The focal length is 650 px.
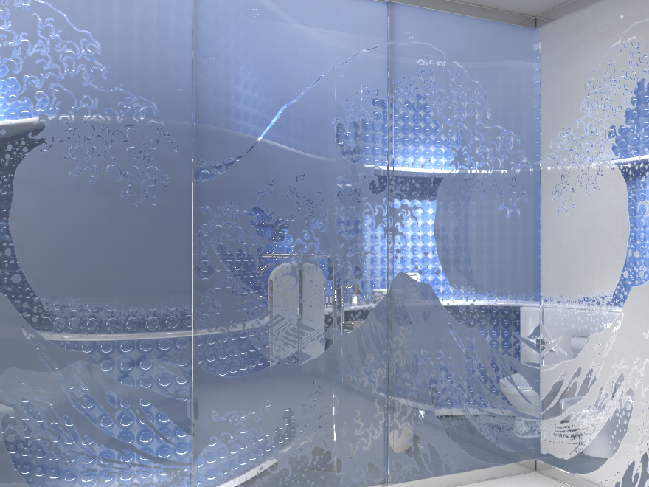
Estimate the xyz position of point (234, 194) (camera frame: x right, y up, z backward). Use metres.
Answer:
(-0.44, 0.24, -3.19)

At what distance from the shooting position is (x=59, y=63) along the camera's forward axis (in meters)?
2.89

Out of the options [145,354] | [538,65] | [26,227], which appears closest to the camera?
[26,227]

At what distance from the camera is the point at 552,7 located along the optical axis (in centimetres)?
380

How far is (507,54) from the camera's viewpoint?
3.87m

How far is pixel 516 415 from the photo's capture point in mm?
3870

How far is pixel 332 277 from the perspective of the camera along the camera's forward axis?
134 inches

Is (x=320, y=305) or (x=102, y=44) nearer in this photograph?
(x=102, y=44)

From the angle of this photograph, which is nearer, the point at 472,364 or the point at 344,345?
the point at 344,345

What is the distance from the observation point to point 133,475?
3.00 metres

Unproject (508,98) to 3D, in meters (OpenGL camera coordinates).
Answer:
(1.09, 0.86, -3.87)

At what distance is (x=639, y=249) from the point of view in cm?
327

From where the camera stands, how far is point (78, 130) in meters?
2.92

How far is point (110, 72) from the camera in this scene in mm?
2983

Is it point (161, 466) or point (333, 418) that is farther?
point (333, 418)

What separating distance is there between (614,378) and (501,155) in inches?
54.8

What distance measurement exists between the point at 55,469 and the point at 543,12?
3.57m

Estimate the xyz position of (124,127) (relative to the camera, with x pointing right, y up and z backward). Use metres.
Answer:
(-0.91, 0.53, -3.01)

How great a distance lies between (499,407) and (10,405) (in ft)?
8.50

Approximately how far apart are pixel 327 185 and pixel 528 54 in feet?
5.14

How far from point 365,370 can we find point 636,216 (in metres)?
1.60

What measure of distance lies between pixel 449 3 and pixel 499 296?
171cm

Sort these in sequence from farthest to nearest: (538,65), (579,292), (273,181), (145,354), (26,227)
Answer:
(538,65), (579,292), (273,181), (145,354), (26,227)
